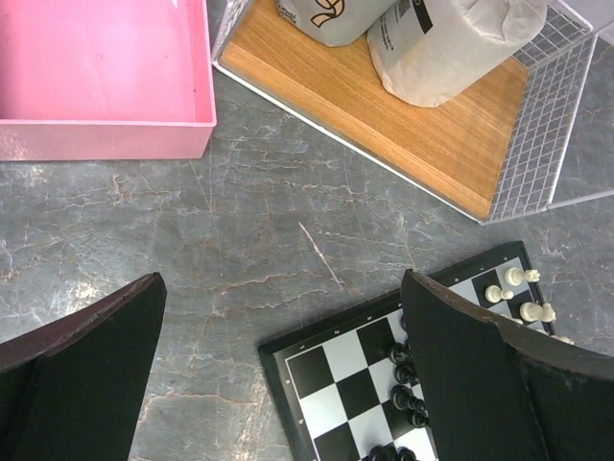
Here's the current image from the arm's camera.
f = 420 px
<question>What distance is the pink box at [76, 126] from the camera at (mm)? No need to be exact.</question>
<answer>Approximately 238 mm</answer>
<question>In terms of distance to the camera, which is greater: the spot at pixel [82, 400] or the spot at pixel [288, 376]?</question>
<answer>The spot at pixel [288, 376]</answer>
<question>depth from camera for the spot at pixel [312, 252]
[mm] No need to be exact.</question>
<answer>Approximately 356 mm</answer>
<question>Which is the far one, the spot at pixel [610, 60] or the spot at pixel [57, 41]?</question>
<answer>The spot at pixel [610, 60]</answer>
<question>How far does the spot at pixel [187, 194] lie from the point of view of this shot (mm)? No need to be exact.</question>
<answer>Approximately 324 mm</answer>
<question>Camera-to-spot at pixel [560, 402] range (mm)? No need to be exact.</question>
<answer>Approximately 65 mm</answer>
